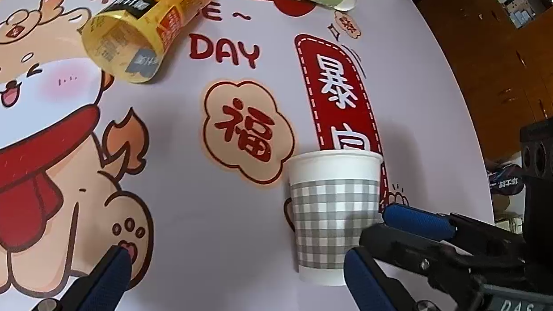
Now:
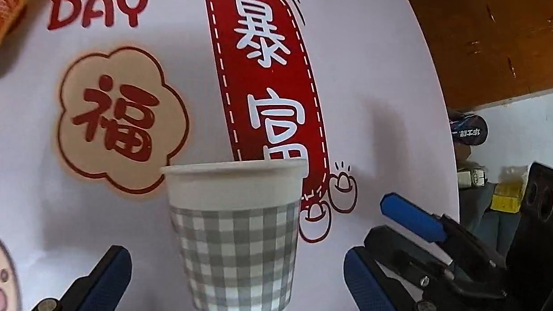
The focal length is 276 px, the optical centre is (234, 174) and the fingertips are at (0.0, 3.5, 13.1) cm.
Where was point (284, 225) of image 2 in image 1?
[373, 195]
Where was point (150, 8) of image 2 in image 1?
[261, 56]
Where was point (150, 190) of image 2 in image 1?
[270, 182]
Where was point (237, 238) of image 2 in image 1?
[346, 198]
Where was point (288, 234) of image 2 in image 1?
[375, 202]
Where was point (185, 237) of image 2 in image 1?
[308, 202]
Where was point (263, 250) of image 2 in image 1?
[362, 208]
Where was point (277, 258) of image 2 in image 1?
[369, 217]
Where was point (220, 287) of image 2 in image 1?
[332, 237]
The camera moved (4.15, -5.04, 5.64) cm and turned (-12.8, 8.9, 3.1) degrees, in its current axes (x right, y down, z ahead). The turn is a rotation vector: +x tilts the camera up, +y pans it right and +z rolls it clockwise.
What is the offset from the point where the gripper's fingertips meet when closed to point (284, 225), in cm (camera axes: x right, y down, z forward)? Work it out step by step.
In image 1: (373, 195)
Lens distortion: noticeable, but triangulation still works here
Without the rotation = (373, 195) rotated by (12.8, -8.9, -3.1) degrees = (323, 127)
Disparity in y = 127 - 225 = -98 px
Pixels from centre = 127 - 174 = -47 px
Depth = (focal length × move down - pixels from centre × move ahead) / disparity = (276 × (-5.04) - (-47) × 5.64) / (-98) = (-1391.04 - (-265.08)) / (-98) = -1125.96 / (-98) = 11.5 cm
Right of the camera = (x - centre x) × depth / focal length = (284 - 234) × 11.5 / 276 = 2.1 cm
Down from the camera = (y - centre y) × depth / focal length = (225 - 174) × 11.5 / 276 = 2.1 cm
From the fingertips = (right, down, depth) - fingertips = (2.1, 2.1, 11.5) - (0.0, 3.5, 13.1) = (2.1, -1.4, -1.6) cm
If I closed now, would that point be between the fingertips? maybe
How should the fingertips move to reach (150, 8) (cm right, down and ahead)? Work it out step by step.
In image 1: (261, 56)
Lens distortion: too large to triangulate
Depth ≈ 16.1 cm
Right of the camera ≈ -5.9 cm
Down from the camera ≈ -11.6 cm
From the fingertips = (right, down, depth) - fingertips = (-5.9, -11.6, 16.1) - (0.0, 3.5, 13.1) = (-5.9, -15.1, 3.0) cm
If I closed now, would that point be between the fingertips? no
